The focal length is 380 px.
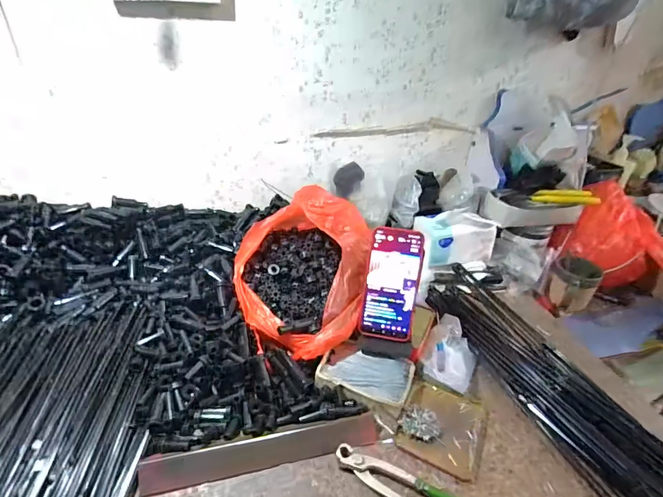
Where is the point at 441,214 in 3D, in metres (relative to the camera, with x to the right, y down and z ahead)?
(0.227, -0.069, 0.792)

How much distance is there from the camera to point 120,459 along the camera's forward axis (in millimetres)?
425

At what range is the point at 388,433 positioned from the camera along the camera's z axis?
0.510m

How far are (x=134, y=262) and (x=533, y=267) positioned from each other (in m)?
0.796

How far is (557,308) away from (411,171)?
1.442 feet

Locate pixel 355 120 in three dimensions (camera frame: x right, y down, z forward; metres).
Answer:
(0.051, -0.278, 0.826)

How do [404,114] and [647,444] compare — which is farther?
[404,114]

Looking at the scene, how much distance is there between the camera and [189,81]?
0.692m

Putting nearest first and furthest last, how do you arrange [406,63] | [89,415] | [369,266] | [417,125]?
[89,415], [369,266], [406,63], [417,125]

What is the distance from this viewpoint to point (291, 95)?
2.485ft

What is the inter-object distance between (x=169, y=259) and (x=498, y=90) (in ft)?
2.651

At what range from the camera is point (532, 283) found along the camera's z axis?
32.31 inches

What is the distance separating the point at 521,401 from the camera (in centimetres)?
55.4

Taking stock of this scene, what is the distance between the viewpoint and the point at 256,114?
29.82 inches

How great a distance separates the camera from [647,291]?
0.857 metres

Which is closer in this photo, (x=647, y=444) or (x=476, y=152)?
(x=647, y=444)

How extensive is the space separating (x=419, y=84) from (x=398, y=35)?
0.364 feet

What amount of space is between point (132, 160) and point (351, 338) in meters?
0.562

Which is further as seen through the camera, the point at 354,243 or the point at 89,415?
the point at 354,243

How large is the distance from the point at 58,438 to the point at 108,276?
33.9 cm

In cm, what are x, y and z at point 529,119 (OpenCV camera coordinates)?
(46.9, -30.6, 92.1)

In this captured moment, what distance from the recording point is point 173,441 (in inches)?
17.96

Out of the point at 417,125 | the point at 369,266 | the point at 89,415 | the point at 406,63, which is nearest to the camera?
the point at 89,415
